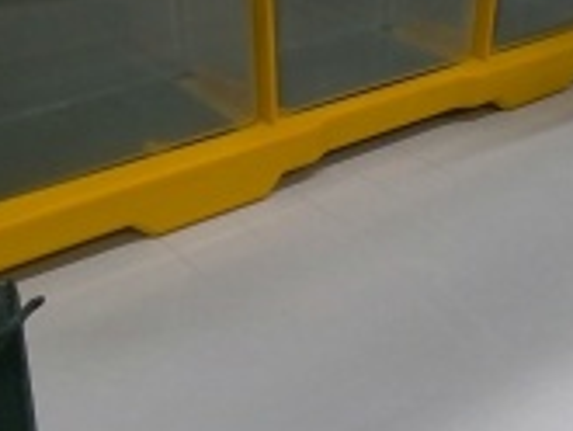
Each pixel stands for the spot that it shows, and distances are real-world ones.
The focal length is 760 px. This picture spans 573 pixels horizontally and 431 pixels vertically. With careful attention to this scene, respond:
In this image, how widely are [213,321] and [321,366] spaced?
0.04 m

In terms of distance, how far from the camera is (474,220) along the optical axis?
28.5cm

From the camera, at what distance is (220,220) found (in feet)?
0.95

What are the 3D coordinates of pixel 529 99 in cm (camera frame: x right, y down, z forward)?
(12.3, -5.8, 38.0)

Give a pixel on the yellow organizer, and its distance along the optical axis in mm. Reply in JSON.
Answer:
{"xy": [109, 203], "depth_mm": 260}

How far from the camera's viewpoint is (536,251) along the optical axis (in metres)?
0.27

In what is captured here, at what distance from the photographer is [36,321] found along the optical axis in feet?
0.78

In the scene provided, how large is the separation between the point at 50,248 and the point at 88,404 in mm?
69

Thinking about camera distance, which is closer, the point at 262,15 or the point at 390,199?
the point at 262,15

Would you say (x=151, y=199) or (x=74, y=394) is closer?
(x=74, y=394)

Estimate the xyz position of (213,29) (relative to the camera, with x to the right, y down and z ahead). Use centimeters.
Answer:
(-2.5, -6.5, 27.1)

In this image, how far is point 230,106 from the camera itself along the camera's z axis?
0.29m

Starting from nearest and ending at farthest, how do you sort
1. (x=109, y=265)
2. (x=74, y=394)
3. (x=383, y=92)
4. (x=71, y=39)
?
1. (x=74, y=394)
2. (x=71, y=39)
3. (x=109, y=265)
4. (x=383, y=92)

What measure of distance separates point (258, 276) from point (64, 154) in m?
0.08

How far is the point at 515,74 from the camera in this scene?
1.194 ft

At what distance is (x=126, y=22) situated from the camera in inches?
9.88

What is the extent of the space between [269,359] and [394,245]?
75 millimetres

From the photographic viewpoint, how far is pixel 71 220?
25.5 cm
